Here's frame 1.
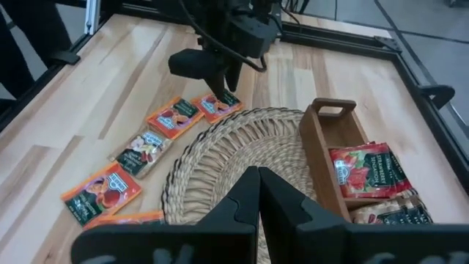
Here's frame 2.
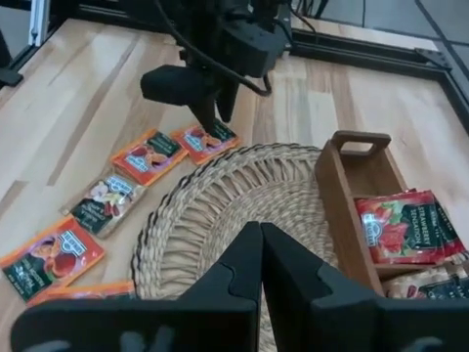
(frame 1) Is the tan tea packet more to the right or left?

left

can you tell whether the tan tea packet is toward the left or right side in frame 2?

left

